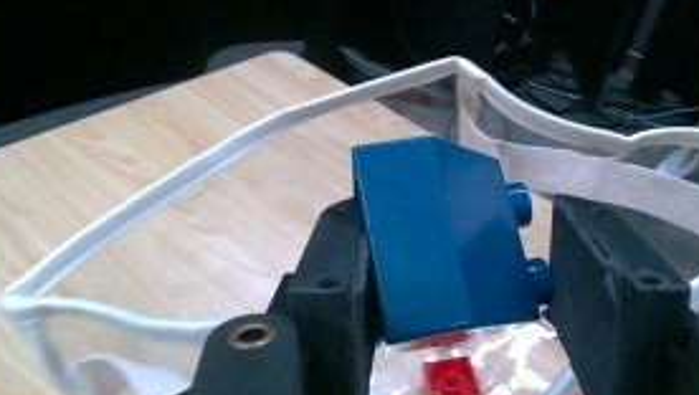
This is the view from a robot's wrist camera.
From the viewpoint of this photo, the spot at x=262, y=87 is 24 inches away.
From the spot at x=431, y=317 to the spot at x=173, y=236 it is 15 inches.
Of the spot at x=173, y=236 and the spot at x=363, y=257, the lower depth value goes to the spot at x=363, y=257.
